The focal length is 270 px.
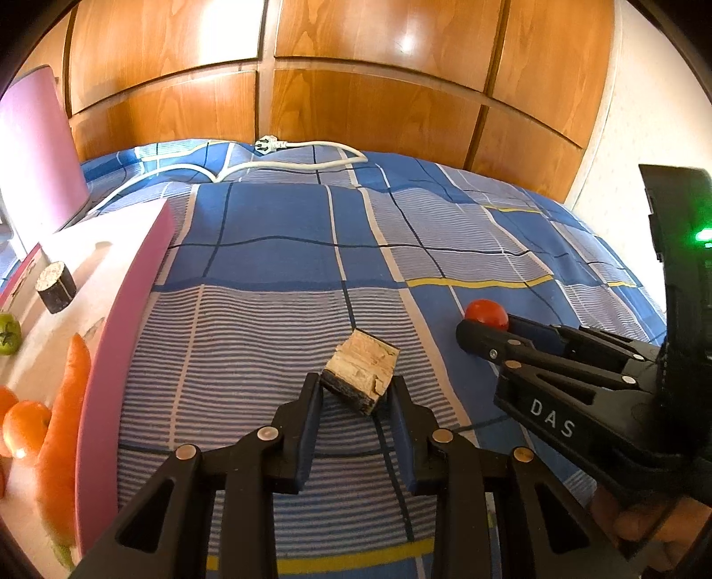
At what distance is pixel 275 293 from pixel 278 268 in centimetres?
2.4

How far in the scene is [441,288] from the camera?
0.191 meters

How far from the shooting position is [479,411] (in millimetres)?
122

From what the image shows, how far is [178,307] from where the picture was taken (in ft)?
0.466

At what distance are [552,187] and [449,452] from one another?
29.24 inches

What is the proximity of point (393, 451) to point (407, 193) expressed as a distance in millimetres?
273

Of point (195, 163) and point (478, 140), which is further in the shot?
point (478, 140)

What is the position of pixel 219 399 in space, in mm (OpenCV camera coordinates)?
(-61, 41, 109)

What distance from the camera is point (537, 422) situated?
7.1cm

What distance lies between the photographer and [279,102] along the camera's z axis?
1.031 ft

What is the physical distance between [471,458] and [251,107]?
465 millimetres

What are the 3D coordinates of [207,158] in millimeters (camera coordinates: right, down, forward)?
(-211, -220, 311)

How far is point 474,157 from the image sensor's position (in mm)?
437

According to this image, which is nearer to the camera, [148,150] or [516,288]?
[516,288]

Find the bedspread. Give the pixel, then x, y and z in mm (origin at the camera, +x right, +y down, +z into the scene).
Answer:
(276,232), at (-61, -62, 204)

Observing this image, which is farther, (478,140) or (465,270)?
(478,140)

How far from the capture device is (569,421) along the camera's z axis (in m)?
0.059

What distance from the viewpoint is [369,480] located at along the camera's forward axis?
94mm
